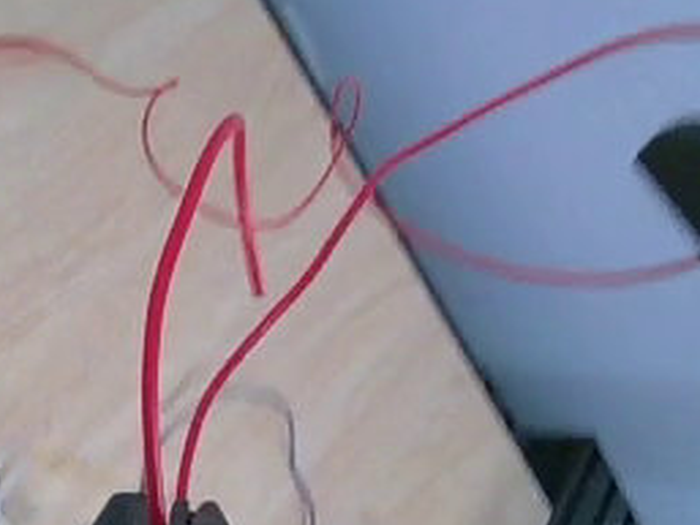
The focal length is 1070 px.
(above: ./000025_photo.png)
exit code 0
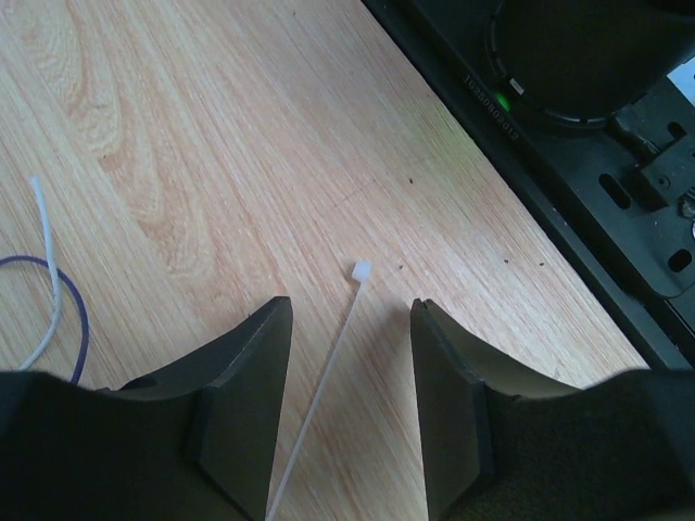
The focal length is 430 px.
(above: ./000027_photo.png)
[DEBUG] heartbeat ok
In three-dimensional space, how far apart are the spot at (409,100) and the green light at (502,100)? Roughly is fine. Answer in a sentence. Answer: The straight-line distance between the spot at (409,100) and the green light at (502,100) is 0.04 meters.
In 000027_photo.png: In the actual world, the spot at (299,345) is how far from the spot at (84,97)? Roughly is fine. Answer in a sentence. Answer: From the spot at (299,345) to the spot at (84,97) it is 0.13 meters.
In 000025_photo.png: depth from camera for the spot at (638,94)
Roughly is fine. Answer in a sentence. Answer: In camera coordinates, the spot at (638,94) has a depth of 0.63 meters.
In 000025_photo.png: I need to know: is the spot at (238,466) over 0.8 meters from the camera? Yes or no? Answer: No
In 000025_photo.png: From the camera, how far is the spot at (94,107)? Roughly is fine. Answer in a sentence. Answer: The camera sees the spot at (94,107) at a depth of 0.49 meters.
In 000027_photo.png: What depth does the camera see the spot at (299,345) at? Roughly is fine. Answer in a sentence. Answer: The picture puts the spot at (299,345) at a depth of 0.15 meters.
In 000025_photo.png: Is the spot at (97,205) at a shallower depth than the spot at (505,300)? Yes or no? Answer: Yes
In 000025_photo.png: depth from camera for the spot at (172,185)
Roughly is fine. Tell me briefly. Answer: The depth at the spot at (172,185) is 0.52 meters.
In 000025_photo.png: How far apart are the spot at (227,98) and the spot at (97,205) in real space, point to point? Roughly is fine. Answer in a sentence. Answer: Between the spot at (227,98) and the spot at (97,205), the distance is 0.11 meters.
